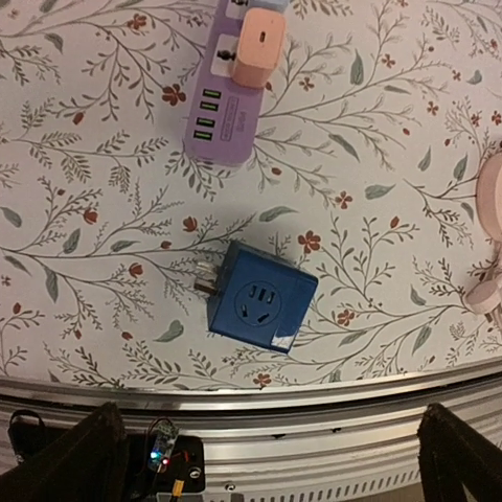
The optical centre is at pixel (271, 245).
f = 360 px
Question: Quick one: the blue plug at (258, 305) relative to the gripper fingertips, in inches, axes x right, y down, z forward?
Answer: -0.3, -0.5, 5.5

